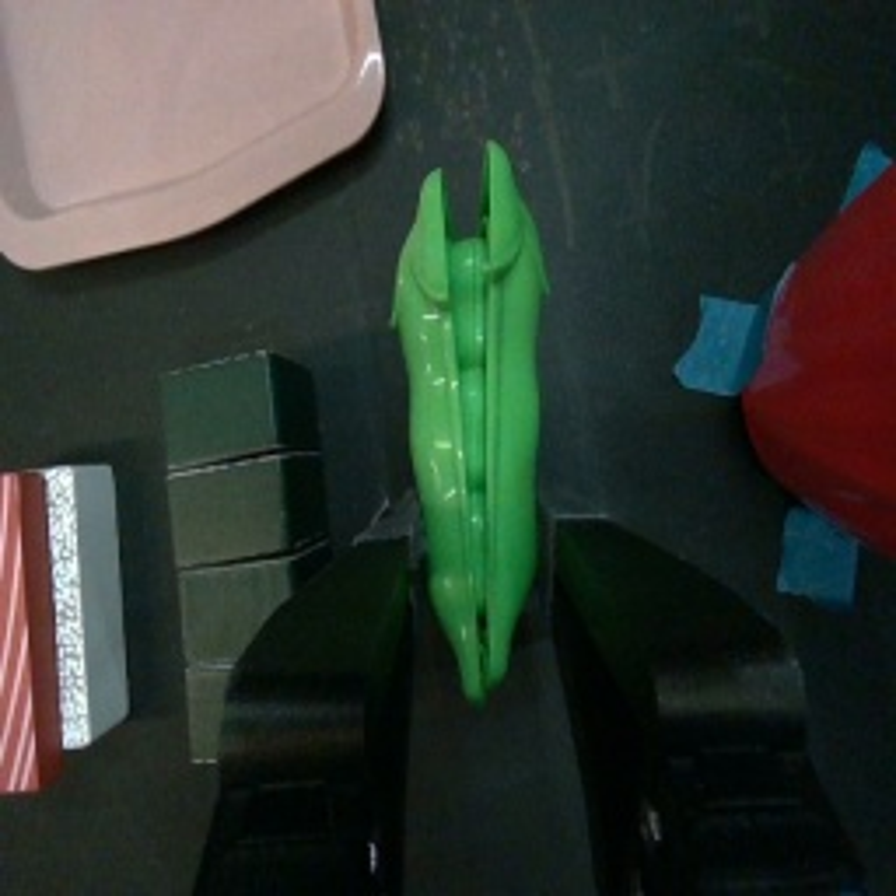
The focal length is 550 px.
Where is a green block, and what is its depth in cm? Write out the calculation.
Pixel: (260, 404)
Edges: (166, 418), (312, 398)
Apparent size = √((312 - 166)² + (418 - 398)²) = 147 px
Real size ≈ 4.4 cm
Distance from the camera = focal length · real size / apparent size = 550 · 4.4 / 147 = 16.5 cm
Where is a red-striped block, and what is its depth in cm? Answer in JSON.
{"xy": [29, 687], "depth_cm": 16.8}
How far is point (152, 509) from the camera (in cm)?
20.1
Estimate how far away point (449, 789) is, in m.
0.191
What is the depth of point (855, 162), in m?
0.185
